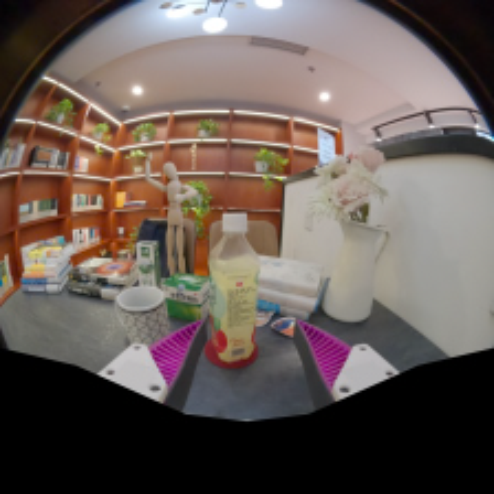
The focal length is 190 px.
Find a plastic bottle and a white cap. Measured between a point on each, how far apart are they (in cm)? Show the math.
Plastic bottle: at (234, 265), depth ~ 19.5 cm
White cap: at (232, 221), depth ~ 19.9 cm
Offset across the image ~ 4.5 cm
Depth offset = 19.9 - 19.5 = 0.4 cm
Distance = sqrt(offset across the image**2 + depth offset**2) = sqrt(4.5**2 + 0.4**2) = 4.5 cm
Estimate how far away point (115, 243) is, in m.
2.275
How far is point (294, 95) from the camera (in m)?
1.875
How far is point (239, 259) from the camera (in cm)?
19.7
